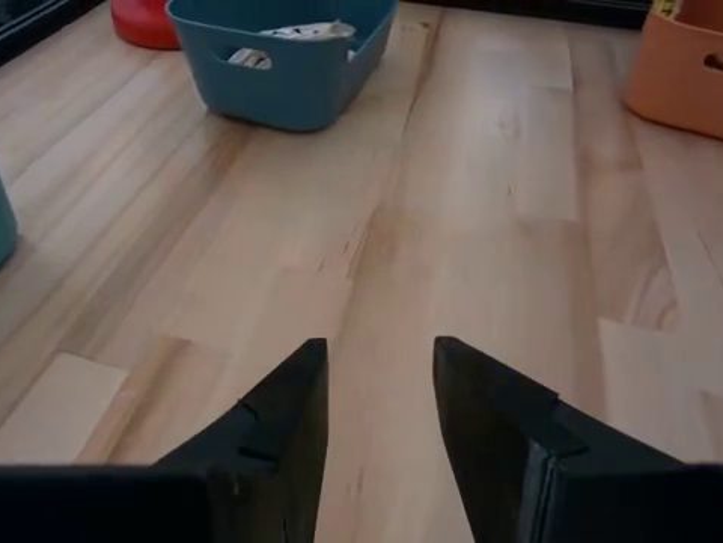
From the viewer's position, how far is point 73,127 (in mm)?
379

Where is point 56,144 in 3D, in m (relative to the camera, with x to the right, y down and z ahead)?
(-0.237, -0.099, 0.362)

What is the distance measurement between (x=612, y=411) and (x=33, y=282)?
0.320m

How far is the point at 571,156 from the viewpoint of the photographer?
0.387m

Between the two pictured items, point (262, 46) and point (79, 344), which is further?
point (262, 46)

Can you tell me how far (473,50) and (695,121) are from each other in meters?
0.211

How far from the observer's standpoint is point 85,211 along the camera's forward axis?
314 mm

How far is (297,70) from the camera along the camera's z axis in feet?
1.108

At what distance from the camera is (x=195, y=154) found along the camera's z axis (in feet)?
1.191

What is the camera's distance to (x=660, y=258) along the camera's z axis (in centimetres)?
31.7

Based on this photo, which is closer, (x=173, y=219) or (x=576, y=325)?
(x=576, y=325)

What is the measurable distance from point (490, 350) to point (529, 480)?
0.202 m

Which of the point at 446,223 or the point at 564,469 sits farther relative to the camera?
the point at 446,223

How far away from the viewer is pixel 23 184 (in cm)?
32.9

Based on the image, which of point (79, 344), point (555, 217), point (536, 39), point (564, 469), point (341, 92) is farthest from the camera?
point (536, 39)

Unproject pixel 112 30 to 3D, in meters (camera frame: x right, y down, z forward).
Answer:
(-0.265, -0.256, 0.500)

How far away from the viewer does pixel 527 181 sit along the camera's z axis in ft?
1.187

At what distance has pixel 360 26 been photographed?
1.572 ft

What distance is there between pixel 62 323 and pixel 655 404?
0.310 metres

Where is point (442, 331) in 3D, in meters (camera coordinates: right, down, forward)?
(0.043, 0.032, 0.268)

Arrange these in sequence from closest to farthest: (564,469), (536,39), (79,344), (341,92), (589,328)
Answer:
(564,469)
(79,344)
(589,328)
(341,92)
(536,39)

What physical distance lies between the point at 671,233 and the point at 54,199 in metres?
0.415

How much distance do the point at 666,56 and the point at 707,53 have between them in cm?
2.5
